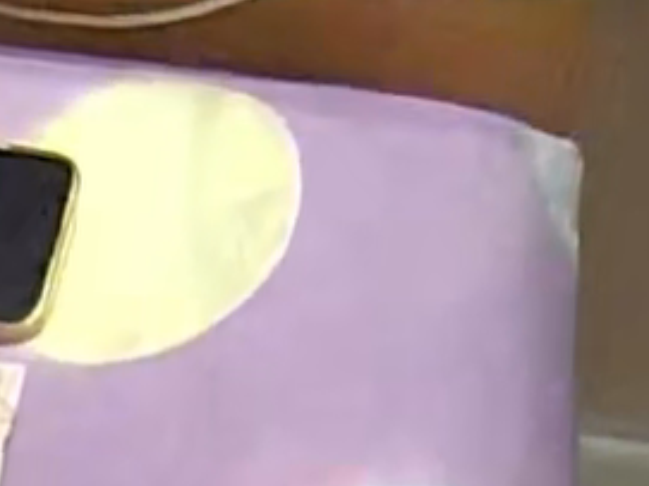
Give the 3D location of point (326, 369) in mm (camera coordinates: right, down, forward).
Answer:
(1, 45, 553)

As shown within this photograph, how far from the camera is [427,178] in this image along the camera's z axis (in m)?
0.584

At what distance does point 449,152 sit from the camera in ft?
1.932

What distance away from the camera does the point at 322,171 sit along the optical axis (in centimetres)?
57.9

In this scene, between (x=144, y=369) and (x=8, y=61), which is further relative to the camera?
(x=8, y=61)

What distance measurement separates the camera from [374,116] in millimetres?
598

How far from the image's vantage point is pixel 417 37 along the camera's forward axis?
599 mm

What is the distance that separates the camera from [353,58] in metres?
0.607

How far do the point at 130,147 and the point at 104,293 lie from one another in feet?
0.199

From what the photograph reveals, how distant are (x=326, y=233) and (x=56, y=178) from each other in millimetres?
101

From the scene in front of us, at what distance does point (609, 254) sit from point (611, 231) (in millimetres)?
11

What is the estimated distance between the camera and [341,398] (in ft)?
1.806

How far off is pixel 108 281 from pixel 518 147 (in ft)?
0.537

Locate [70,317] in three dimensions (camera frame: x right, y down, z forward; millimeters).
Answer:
(-88, 26, 539)

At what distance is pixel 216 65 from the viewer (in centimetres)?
61.6

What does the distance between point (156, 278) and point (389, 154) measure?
0.104 m

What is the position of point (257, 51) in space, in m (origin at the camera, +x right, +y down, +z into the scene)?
(-0.026, -0.074, 0.608)

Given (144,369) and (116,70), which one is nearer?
(144,369)

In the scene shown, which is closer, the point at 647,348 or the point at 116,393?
the point at 116,393

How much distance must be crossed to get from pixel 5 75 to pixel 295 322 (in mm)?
149

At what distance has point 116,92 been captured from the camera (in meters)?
0.589
